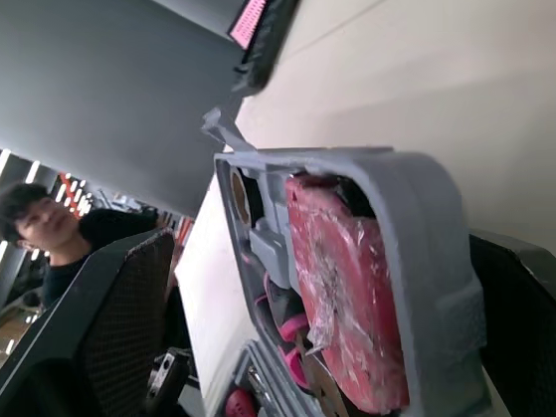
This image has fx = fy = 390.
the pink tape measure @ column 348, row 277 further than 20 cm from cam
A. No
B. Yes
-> A
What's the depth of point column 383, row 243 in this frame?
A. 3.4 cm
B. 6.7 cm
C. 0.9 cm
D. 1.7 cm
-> B
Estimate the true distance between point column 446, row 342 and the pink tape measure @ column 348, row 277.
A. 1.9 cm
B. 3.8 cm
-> A
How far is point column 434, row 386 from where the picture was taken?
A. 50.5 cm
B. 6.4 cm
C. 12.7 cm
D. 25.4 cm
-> B
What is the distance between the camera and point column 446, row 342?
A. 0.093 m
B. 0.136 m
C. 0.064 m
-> C
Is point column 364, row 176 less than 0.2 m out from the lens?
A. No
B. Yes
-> B
